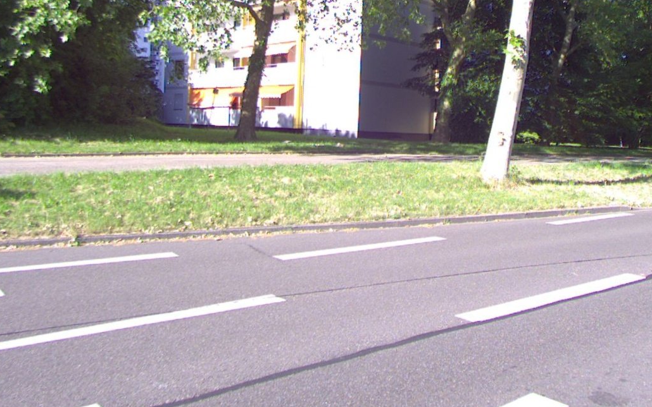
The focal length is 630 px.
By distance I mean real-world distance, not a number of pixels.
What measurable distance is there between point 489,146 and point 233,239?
24.5 feet

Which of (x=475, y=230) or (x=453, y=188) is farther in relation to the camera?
(x=453, y=188)

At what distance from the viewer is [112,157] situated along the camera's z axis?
1510 cm

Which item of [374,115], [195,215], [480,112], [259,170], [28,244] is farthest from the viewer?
[374,115]

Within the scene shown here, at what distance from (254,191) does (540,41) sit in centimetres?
2577

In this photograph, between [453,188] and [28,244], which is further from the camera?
[453,188]

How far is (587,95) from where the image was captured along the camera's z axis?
3026cm

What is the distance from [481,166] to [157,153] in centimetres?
827

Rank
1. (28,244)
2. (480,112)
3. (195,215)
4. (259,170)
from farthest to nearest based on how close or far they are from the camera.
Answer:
1. (480,112)
2. (259,170)
3. (195,215)
4. (28,244)

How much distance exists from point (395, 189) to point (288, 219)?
131 inches

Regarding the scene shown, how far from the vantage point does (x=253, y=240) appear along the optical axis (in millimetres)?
8823

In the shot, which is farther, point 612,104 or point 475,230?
point 612,104

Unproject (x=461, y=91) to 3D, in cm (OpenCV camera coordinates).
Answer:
(680, -535, 3080)

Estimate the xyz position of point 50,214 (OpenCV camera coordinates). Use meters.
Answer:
(-3.78, 0.13, 8.87)

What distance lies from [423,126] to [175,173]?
3071cm

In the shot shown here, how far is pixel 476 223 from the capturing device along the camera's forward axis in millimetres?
10795

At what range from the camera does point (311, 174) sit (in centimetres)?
1328

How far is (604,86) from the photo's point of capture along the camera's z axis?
33371 millimetres

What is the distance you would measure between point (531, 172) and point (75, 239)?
1219cm

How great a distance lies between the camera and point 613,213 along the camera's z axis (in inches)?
491

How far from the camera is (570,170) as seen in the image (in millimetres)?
18230

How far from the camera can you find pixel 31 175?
35.7ft

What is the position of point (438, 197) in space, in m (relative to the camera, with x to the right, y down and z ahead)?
(2.18, -0.11, 12.10)
